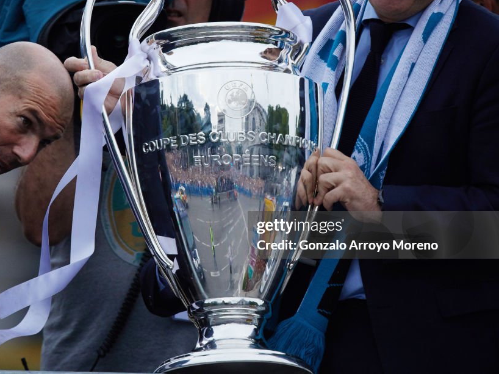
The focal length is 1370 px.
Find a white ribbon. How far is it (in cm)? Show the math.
Pixel: (83, 210)
Opposite edges: (3, 343), (135, 40)
Size in the image = √((135 − 3)² + (343 − 40)²) = 331 px
True size ≈ 57.2 cm
Distance from the camera = focal length × true size ÷ size in the image = 1370 × 57.2 ÷ 331 = 236.7 cm
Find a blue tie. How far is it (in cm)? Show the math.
Pixel: (366, 84)
Opposite edges: (343, 153), (386, 24)
Size in the image = √((386 − 343)² + (153 − 24)²) = 136 px
True size ≈ 26.1 cm
Distance from the camera = focal length × true size ÷ size in the image = 1370 × 26.1 ÷ 136 = 262.9 cm
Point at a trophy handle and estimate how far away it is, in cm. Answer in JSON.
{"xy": [348, 61], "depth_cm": 242.4}
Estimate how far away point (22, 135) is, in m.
3.147
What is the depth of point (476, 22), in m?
2.614
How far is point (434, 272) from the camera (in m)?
2.476
